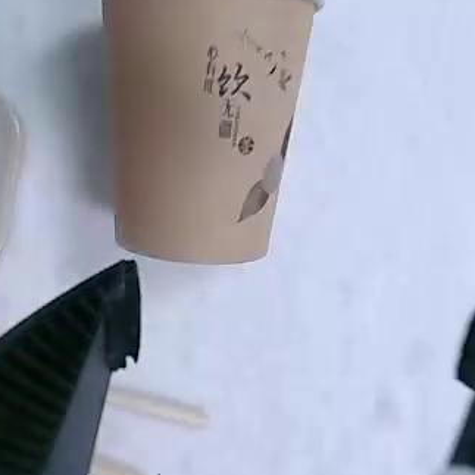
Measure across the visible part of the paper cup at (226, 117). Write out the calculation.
True size ≈ 5.8 cm
Endpoints: (109, 117), (293, 117)
Size in pixels = 293 - 109 = 184 px
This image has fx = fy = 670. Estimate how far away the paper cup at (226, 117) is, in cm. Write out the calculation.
Distance from the camera = focal length × true size / size in pixels = 670 × 5.8 / 184 = 21.1 cm
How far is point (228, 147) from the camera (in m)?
0.199
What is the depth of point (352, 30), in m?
0.254
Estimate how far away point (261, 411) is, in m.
0.257
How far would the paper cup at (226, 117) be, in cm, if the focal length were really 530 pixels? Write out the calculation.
Distance from the camera = focal length × true size / size in pixels = 530 × 5.8 / 184 = 16.7 cm
